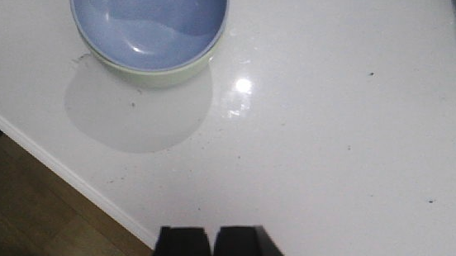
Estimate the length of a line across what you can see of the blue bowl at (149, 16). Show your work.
True size: about 13.1 cm
Edge pixels: (73, 15), (225, 15)
Size in the image = 225 - 73 = 152 px
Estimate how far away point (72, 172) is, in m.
0.361
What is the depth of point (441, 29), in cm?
45.0
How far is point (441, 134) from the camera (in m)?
0.397
